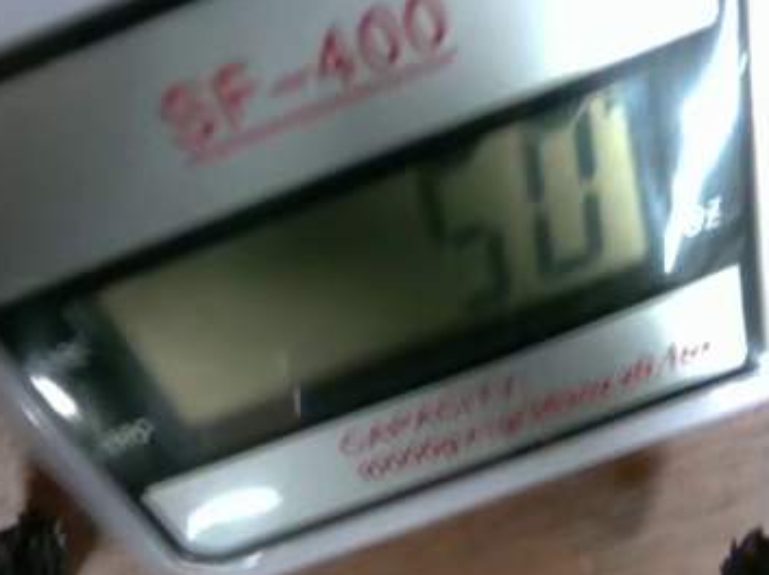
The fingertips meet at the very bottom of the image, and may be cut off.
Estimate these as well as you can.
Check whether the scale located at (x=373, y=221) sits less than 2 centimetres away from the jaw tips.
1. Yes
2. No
2
